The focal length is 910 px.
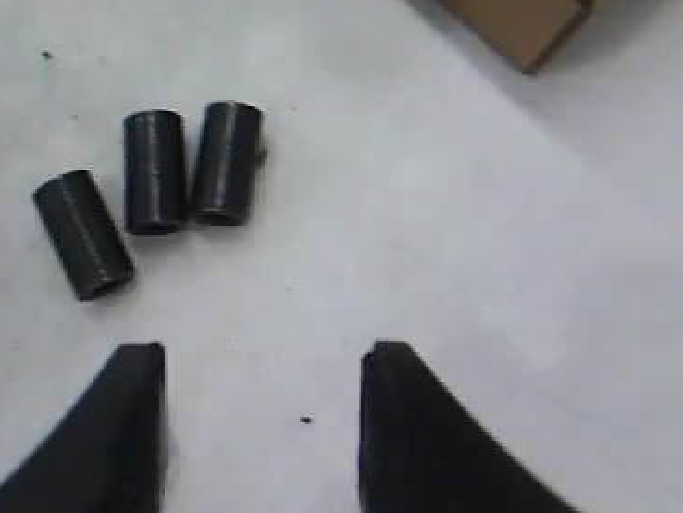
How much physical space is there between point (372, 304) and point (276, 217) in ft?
0.125

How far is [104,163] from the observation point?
267mm

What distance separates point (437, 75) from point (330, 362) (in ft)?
0.314

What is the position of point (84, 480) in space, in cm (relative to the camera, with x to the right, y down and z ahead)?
(-2.3, 2.0, 8.3)

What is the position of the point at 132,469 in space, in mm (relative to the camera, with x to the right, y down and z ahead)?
(-20, 20, 88)

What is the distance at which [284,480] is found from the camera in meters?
0.257

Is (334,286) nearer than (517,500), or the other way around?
(517,500)

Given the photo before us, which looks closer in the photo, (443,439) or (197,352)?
(443,439)

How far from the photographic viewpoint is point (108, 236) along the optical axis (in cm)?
25.1

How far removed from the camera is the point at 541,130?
285 millimetres

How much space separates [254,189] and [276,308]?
36 millimetres

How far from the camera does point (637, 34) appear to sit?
0.294 m

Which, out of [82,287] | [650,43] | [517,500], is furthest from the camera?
[650,43]

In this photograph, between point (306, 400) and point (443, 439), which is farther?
point (306, 400)

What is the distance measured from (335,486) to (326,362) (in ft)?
0.109

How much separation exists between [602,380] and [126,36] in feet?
0.576

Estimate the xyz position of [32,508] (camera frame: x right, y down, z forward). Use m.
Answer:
(-0.026, 0.021, 0.078)

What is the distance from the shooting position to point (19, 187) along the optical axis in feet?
0.863

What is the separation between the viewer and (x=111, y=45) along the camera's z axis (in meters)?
0.274

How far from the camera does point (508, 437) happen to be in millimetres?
266

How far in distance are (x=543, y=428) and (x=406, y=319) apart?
0.048 m

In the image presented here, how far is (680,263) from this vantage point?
0.923 feet

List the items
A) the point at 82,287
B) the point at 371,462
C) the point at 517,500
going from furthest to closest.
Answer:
1. the point at 82,287
2. the point at 371,462
3. the point at 517,500
